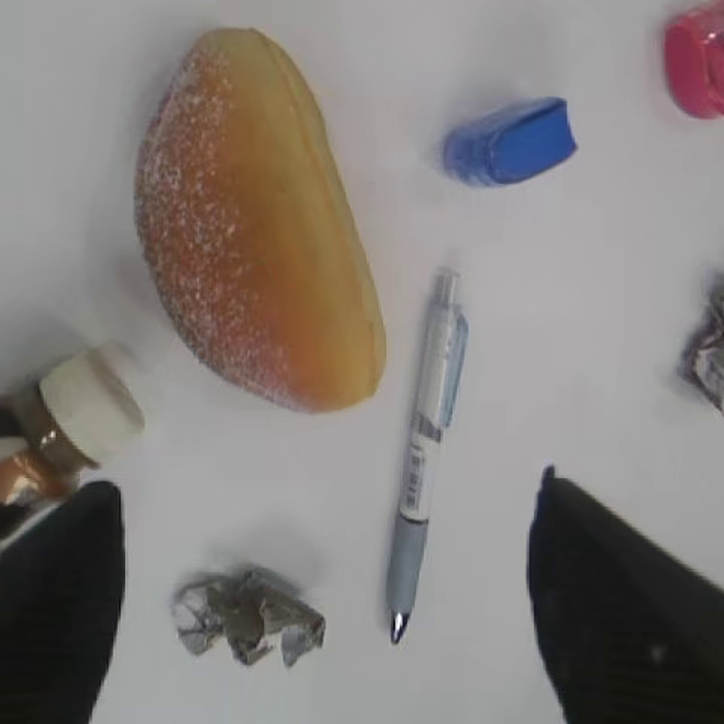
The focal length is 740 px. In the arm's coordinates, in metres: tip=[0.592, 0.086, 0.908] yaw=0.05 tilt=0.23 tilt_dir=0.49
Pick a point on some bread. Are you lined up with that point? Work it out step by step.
Bread: at (251, 245)
Spot straight below the gripper: (255, 367)
Gap right in the image ~ -0.001 m
Gap up in the image ~ 0.034 m
Image right, in the arm's axes = (cos(yaw), sin(yaw)) = (cos(0.05), sin(0.05)) = (0.999, 0.050)
Image up, in the arm's axes = (-sin(yaw), cos(yaw)) = (-0.050, 0.999)
Move = gap right * image right + gap up * image up = -0.001 * (0.999, 0.050) + 0.034 * (-0.050, 0.999) = (-0.003, 0.034) m
Goal = tip + move = (0.592, 0.086) + (-0.003, 0.034) = (0.589, 0.120) m
Length of the move = sqrt((-0.003)**2 + 0.034**2) = 0.034 m
Lined up (within 0.02 m)? 0.034 >= 0.02, so no
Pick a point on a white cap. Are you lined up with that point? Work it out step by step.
White cap: at (91, 403)
Spot straight below the gripper: (255, 367)
Gap right in the image ~ -0.047 m
Gap up in the image ~ -0.015 m
Image right, in the arm's axes = (cos(yaw), sin(yaw)) = (cos(0.05), sin(0.05)) = (0.999, 0.050)
Image up, in the arm's axes = (-sin(yaw), cos(yaw)) = (-0.050, 0.999)
Move = gap right * image right + gap up * image up = -0.047 * (0.999, 0.050) + (-0.015) * (-0.050, 0.999) = (-0.046, -0.017) m
Goal = tip + move = (0.592, 0.086) + (-0.046, -0.017) = (0.546, 0.069) m
Length of the move = sqrt((-0.046)**2 + (-0.017)**2) = 0.049 m
Lined up (within 0.02 m)? 0.049 >= 0.02, so no
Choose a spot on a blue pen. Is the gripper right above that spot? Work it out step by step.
Blue pen: at (445, 340)
Spot straight below the gripper: (255, 367)
Gap right in the image ~ 0.077 m
Gap up in the image ~ -0.010 m (as if seen from straight overhead; perspective puts the point's pixel above the landing spot)
Image right, in the arm's axes = (cos(yaw), sin(yaw)) = (cos(0.05), sin(0.05)) = (0.999, 0.050)
Image up, in the arm's axes = (-sin(yaw), cos(yaw)) = (-0.050, 0.999)
Move = gap right * image right + gap up * image up = 0.077 * (0.999, 0.050) + (-0.010) * (-0.050, 0.999) = (0.077, -0.006) m
Goal = tip + move = (0.592, 0.086) + (0.077, -0.006) = (0.669, 0.080) m
Length of the move = sqrt(0.077**2 + (-0.006)**2) = 0.077 m
Lined up (within 0.02 m)? 0.077 >= 0.02, so no
